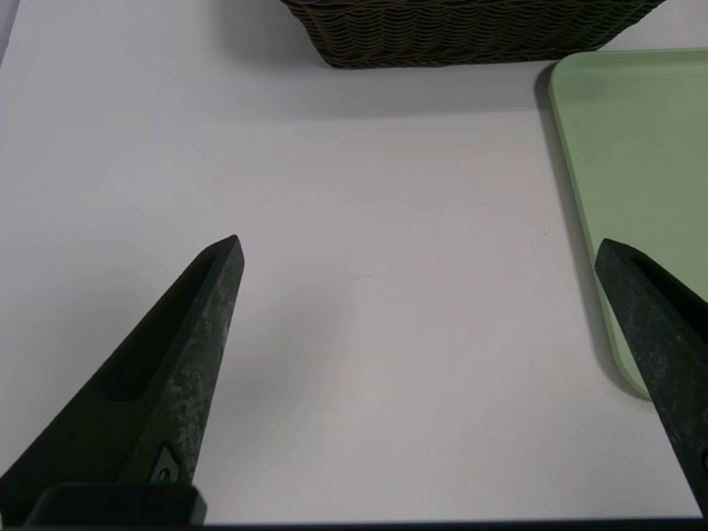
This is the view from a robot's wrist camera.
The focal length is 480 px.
Prompt: I want to know how far the surface at (250, 497) is from the camera.
A: 0.063 m
B: 0.537 m
C: 0.128 m
D: 0.263 m
Response: D: 0.263 m

Prompt: What distance separates the surface at (181, 317) from the camera?
A: 0.049 m
B: 0.173 m
C: 0.092 m
Response: C: 0.092 m

Prompt: Any idea how far the surface at (130, 218) is from the surface at (548, 143)?
A: 0.159 m
B: 0.572 m
C: 0.302 m
D: 1.085 m
Response: C: 0.302 m

Prompt: I need to know if the surface at (239, 324) is closer than 0.1 m to the camera.
A: Yes
B: No
Response: B: No

Prompt: Find the distance between the surface at (332, 109) and the camera.
A: 0.363 m
B: 0.634 m
Response: A: 0.363 m

Prompt: Which would the camera see as farther away: the surface at (548, 143) or the surface at (467, 419)?
A: the surface at (548, 143)
B: the surface at (467, 419)
Response: A: the surface at (548, 143)

Prompt: Between the surface at (332, 109) and the surface at (467, 419), what's the distance?
A: 0.126 m
B: 0.241 m
C: 0.066 m
Response: B: 0.241 m

